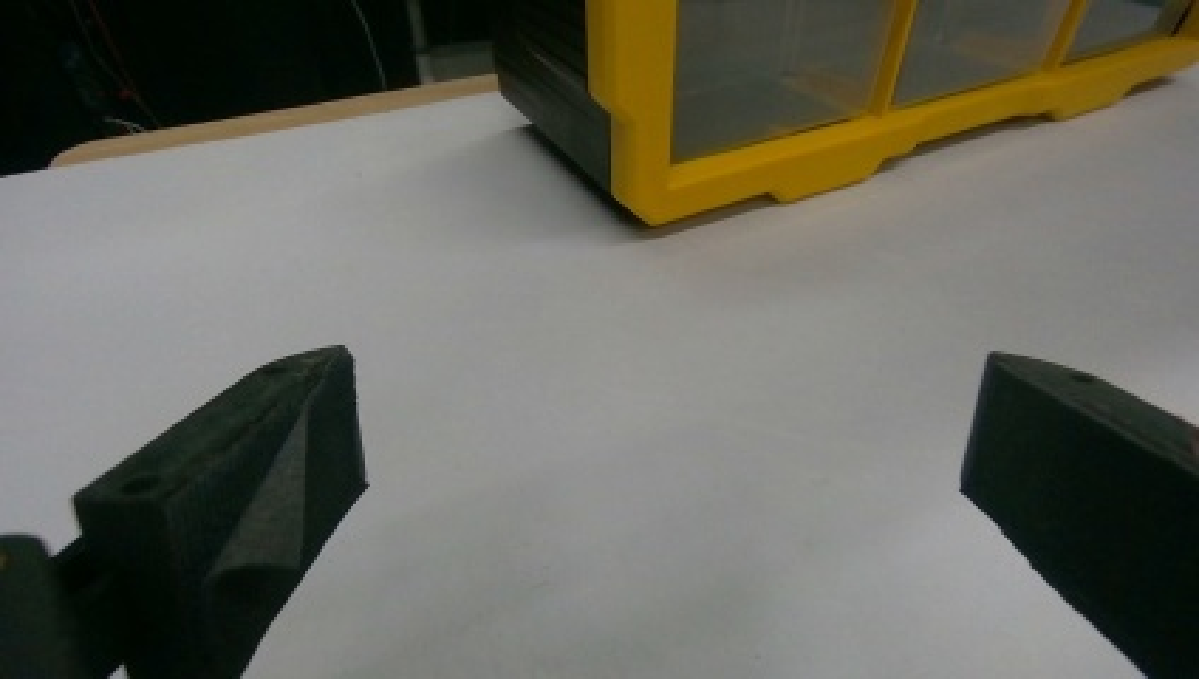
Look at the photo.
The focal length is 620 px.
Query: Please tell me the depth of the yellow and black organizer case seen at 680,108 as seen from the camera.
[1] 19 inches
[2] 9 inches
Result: 2
